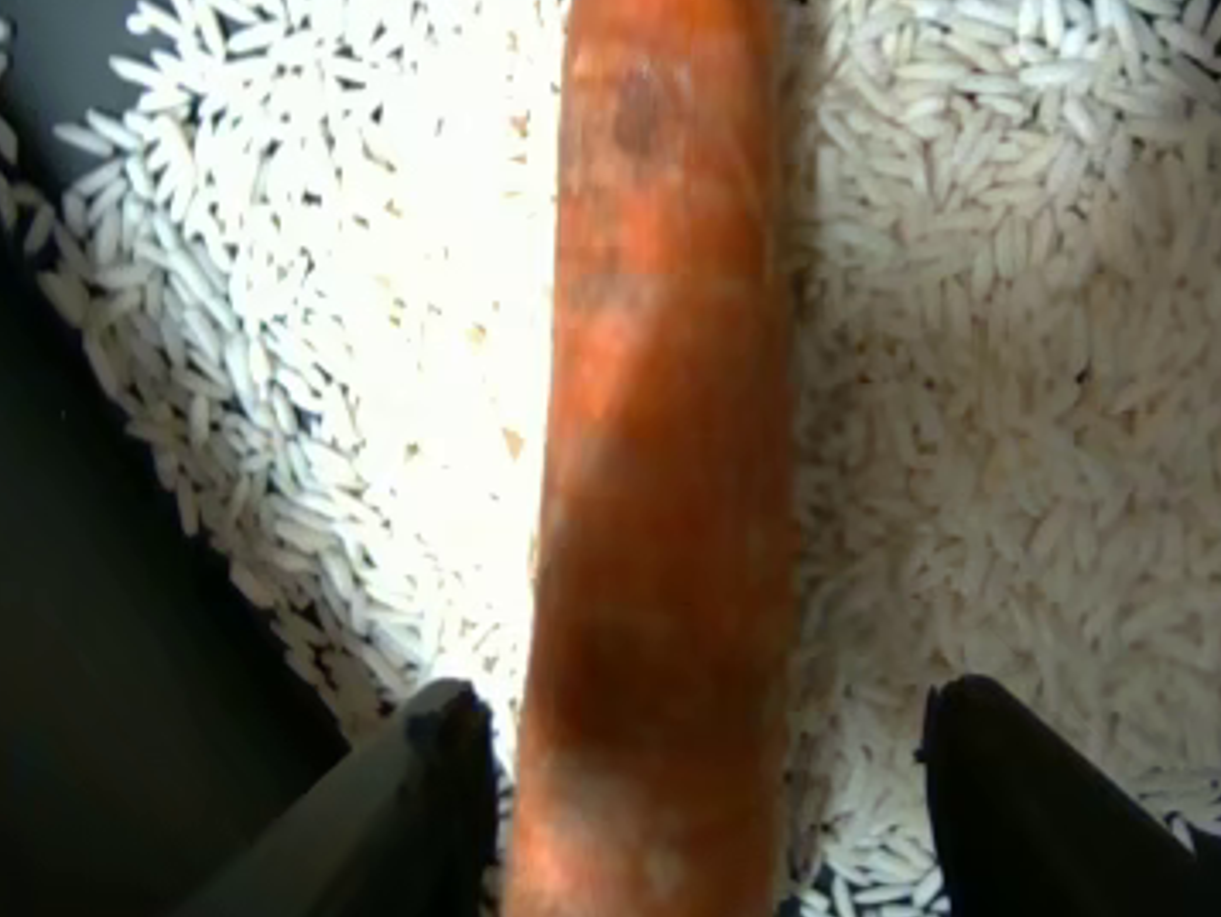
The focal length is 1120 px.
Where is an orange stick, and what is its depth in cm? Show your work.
Position in the image: (658, 689)
Endpoints: (555, 342), (784, 358)
Size in the image = √((784 − 555)² + (358 − 342)²) = 230 px
Actual size ≈ 2.1 cm
Depth = focal length × actual size ÷ size in the image = 1120 × 2.1 ÷ 230 = 10.2 cm
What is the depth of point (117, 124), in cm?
11.4
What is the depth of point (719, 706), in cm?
9.9
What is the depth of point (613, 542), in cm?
9.7
